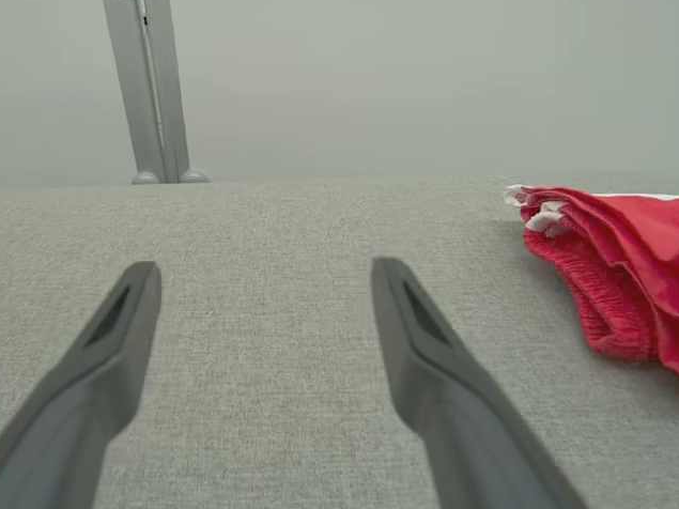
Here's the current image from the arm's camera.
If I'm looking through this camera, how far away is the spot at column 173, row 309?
~10.8 in
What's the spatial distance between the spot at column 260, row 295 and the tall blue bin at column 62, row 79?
Tall blue bin not found
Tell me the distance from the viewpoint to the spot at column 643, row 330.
~10.1 in
